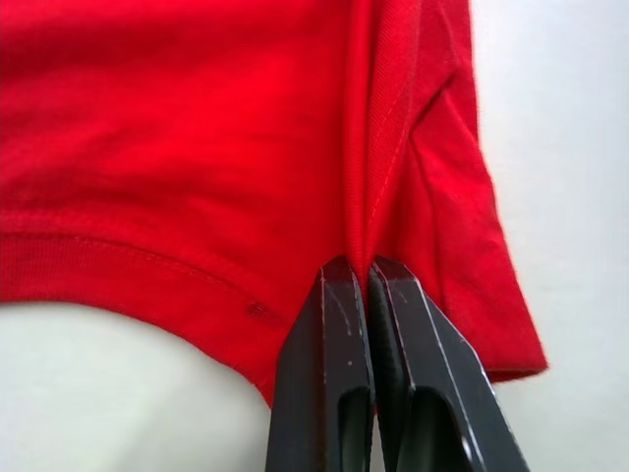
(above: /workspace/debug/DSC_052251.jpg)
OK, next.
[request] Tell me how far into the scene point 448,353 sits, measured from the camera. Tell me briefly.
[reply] Somewhere near 62 millimeters.
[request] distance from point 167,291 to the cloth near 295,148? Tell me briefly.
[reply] About 51 millimeters.
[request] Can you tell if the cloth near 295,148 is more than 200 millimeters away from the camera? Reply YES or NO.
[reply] NO.
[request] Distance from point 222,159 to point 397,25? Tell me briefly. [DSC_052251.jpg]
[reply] approx 57 millimeters
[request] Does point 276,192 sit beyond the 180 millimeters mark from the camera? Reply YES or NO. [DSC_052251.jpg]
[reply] NO.
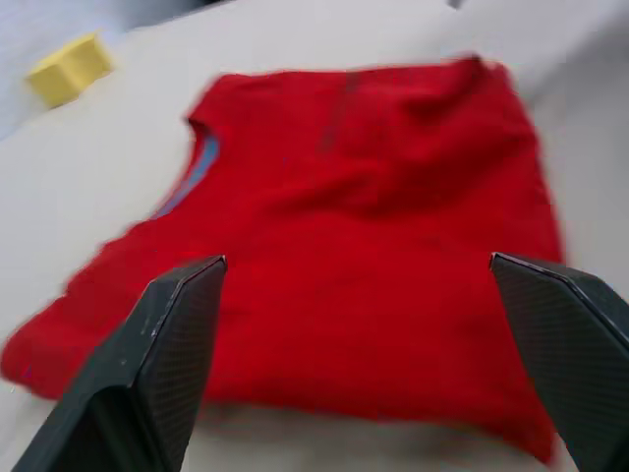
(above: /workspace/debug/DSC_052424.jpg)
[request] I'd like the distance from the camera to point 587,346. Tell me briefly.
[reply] 65 millimeters, roughly.
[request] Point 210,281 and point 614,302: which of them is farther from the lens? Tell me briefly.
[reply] Point 210,281, it's more distant.
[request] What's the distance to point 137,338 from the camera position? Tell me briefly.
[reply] Its depth is about 61 millimeters.
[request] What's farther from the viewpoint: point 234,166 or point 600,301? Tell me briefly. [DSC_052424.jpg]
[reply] It would be point 234,166.
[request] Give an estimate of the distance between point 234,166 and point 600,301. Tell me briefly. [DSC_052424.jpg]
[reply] Straight line: 219 millimeters.
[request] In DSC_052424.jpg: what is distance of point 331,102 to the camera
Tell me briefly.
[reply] Looks like 262 millimeters.
